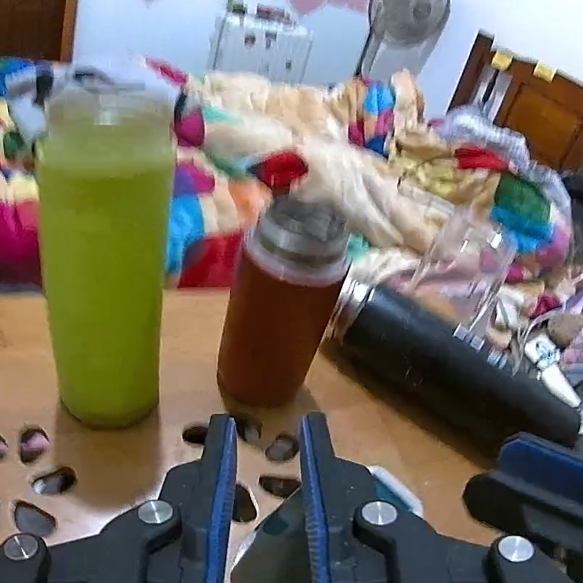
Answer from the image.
The brown bottle at 294,264 lies at a distance from the green bottle at 105,153 of about 107 millimetres.
The true width of the brown bottle at 294,264 is 57 millimetres.
The brown bottle at 294,264 is at a depth of 221 millimetres.
